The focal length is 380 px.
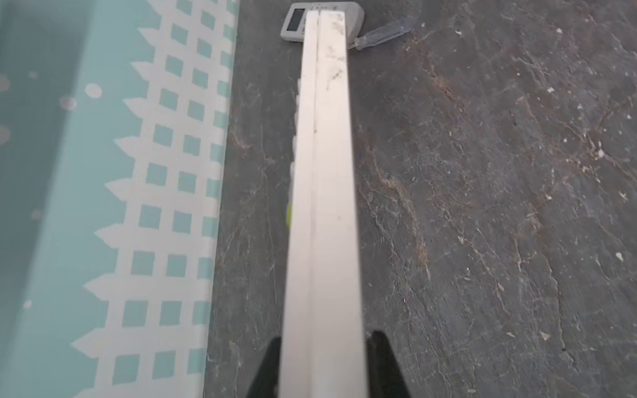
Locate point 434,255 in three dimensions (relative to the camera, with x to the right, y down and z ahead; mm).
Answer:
(110, 47, 360)

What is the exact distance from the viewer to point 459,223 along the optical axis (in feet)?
1.142

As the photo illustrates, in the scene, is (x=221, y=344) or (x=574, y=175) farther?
(x=221, y=344)

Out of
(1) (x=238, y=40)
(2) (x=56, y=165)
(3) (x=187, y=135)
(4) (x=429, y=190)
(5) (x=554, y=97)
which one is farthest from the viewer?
(1) (x=238, y=40)

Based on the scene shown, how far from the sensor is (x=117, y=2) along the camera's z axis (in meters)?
0.553

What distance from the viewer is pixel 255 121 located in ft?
1.906

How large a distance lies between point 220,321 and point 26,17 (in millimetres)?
451

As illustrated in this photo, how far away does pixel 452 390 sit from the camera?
1.092 feet

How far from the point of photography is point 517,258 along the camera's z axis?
1.028 ft

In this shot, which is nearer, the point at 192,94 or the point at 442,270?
the point at 442,270

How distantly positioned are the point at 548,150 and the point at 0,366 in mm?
573

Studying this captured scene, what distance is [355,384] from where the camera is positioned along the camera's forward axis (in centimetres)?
6.6

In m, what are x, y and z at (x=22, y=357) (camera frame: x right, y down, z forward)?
(-0.320, 0.156, 0.437)

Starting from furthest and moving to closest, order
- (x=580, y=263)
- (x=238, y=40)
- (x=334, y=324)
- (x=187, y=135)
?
1. (x=238, y=40)
2. (x=187, y=135)
3. (x=580, y=263)
4. (x=334, y=324)

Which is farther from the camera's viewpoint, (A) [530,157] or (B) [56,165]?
(B) [56,165]

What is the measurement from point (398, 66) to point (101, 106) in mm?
414

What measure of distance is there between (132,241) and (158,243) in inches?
1.47

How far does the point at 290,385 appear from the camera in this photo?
0.066 m

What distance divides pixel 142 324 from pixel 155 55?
14.94 inches

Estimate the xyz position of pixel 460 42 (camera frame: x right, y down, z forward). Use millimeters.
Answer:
(150, -156, 376)

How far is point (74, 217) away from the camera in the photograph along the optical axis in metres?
0.486

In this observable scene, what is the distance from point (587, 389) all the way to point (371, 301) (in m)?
0.181

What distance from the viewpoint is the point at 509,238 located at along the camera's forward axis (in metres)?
0.319
